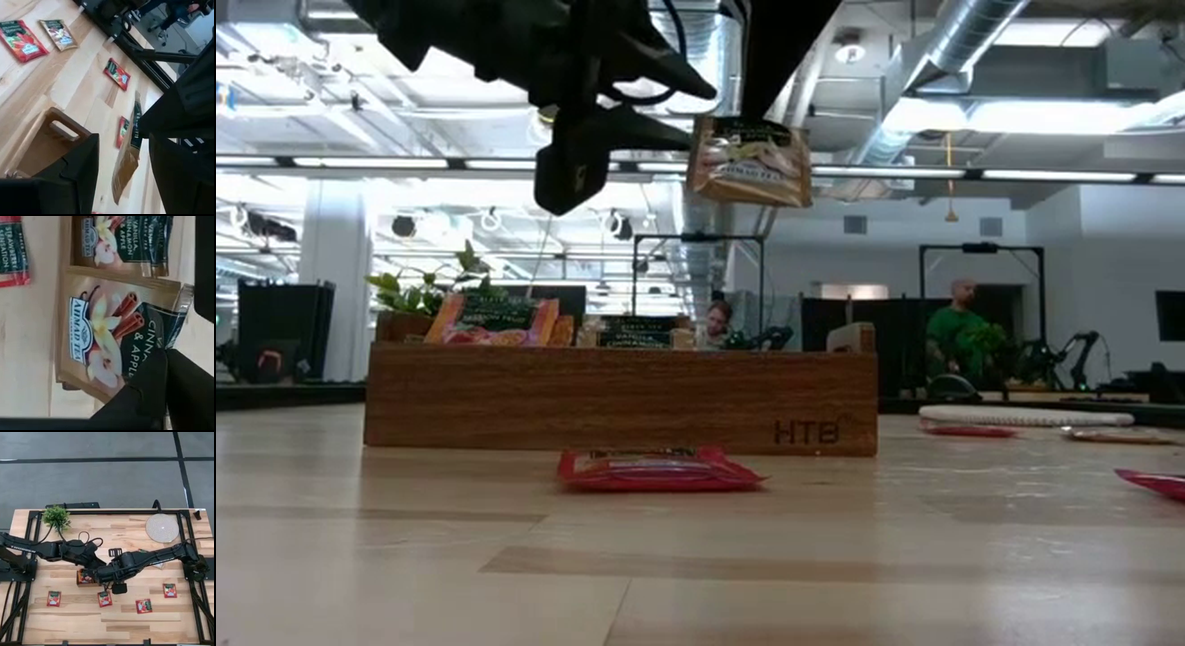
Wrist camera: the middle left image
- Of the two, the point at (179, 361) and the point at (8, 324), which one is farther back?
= point at (8, 324)
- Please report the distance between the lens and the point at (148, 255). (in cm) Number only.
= 21.8
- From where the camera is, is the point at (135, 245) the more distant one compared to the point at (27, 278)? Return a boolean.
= false
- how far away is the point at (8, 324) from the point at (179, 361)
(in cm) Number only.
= 21.0
